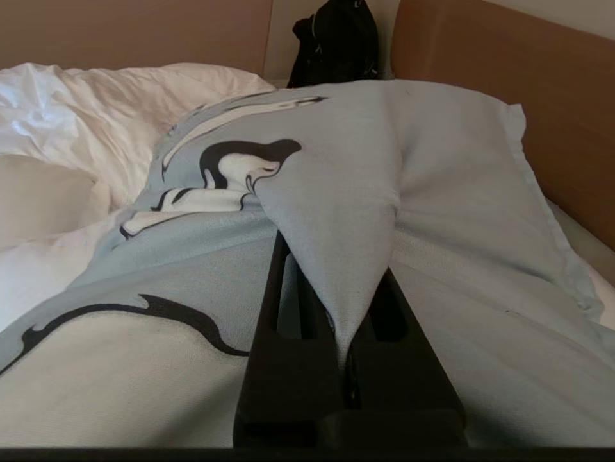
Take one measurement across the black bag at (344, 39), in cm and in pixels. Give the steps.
Actual span ≈ 30.5 cm
Endpoints: (300, 45), (377, 36)
Span in pixels = √((377 − 300)² + (45 − 36)²) = 78 px
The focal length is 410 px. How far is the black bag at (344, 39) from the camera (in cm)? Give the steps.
Distance from the camera = focal length × actual span / span in pixels = 410 × 30.5 / 78 = 160.3 cm
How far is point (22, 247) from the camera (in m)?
0.645
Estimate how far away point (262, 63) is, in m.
2.121
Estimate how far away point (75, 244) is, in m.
0.633
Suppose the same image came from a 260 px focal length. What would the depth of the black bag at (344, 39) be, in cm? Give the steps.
Distance from the camera = focal length × actual span / span in pixels = 260 × 30.5 / 78 = 101.7 cm
